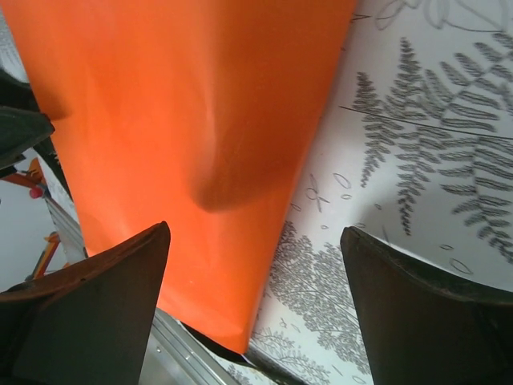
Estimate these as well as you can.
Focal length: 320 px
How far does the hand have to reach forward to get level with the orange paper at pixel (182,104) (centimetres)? 4 cm from the fingertips.
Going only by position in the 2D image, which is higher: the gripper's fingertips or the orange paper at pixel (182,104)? In the 2D image, the orange paper at pixel (182,104) appears higher than the gripper's fingertips.
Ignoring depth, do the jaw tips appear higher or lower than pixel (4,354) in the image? The jaw tips are higher in the image.
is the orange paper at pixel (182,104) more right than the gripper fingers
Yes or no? no
